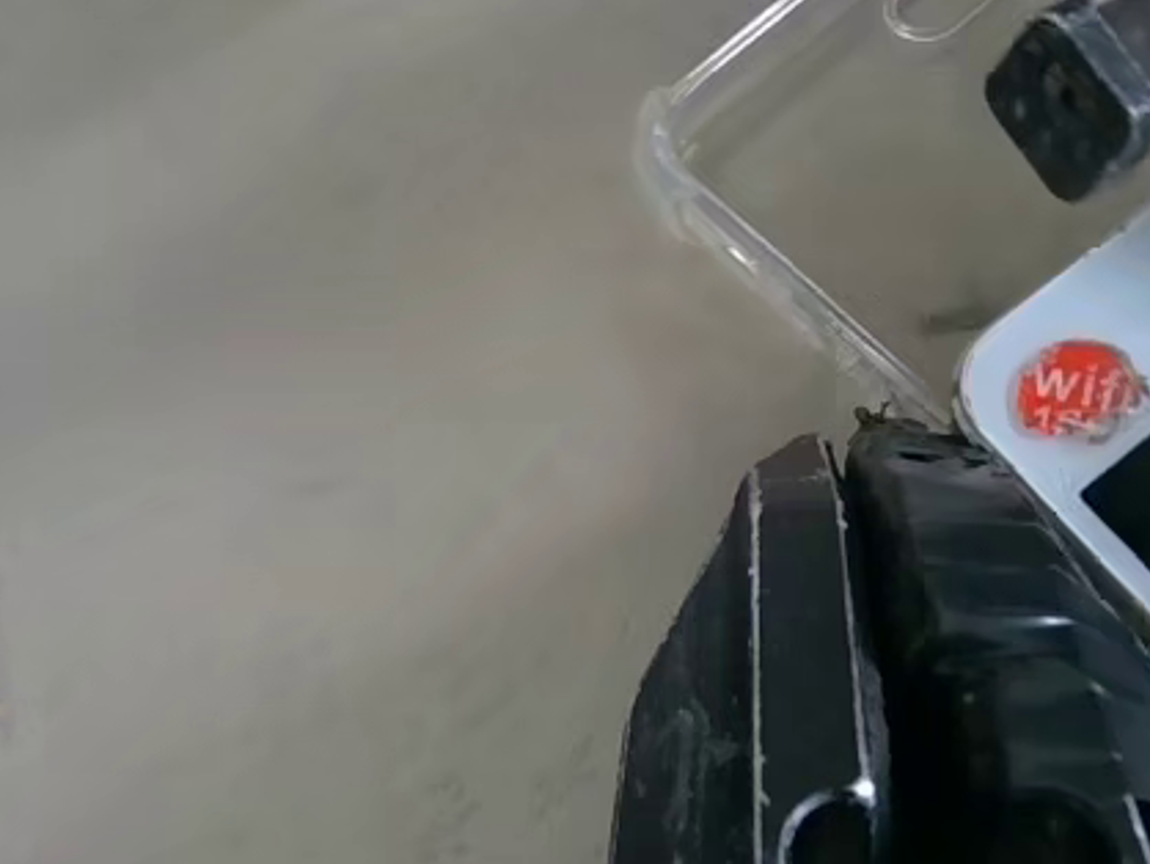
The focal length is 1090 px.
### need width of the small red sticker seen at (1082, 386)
0.012 m

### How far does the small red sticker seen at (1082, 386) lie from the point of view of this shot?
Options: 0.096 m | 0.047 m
0.096 m

